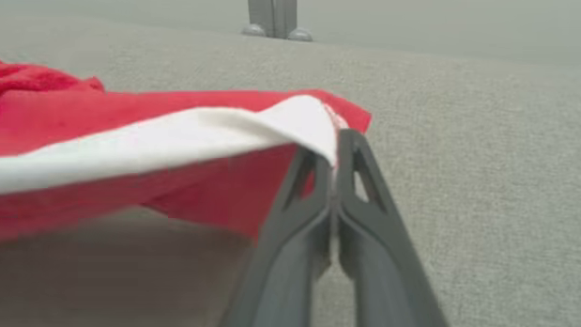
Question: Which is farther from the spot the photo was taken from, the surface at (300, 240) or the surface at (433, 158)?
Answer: The surface at (433, 158).

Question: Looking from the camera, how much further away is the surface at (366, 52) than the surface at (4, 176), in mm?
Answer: 264 mm.

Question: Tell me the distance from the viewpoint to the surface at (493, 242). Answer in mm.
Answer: 220 mm.

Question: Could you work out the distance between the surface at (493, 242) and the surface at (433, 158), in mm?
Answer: 61 mm.

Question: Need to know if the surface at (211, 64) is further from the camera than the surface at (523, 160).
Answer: Yes.

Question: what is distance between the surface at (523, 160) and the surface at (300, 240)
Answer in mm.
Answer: 231 mm.

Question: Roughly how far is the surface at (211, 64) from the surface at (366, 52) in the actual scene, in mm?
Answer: 127 mm.

